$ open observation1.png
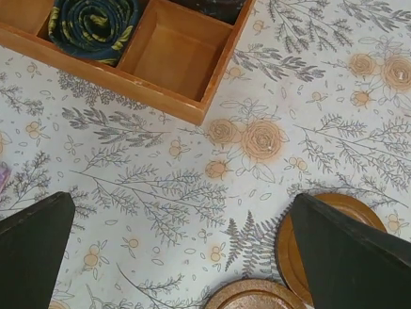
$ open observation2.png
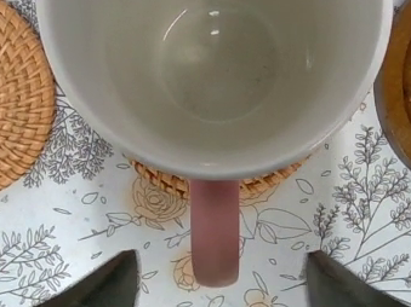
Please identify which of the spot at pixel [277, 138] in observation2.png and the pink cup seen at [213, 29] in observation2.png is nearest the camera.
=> the spot at pixel [277, 138] in observation2.png
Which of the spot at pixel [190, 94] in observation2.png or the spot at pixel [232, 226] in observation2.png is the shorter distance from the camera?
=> the spot at pixel [232, 226] in observation2.png
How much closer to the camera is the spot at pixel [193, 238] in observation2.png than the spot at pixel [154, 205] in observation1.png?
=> 222 mm
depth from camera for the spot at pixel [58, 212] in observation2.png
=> 227 mm
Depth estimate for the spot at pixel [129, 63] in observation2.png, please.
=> 164 mm
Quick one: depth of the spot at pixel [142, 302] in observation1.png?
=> 331 mm
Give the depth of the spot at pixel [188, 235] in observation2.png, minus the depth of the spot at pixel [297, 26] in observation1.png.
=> -181 mm
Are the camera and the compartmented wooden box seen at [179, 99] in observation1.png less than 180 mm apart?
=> no
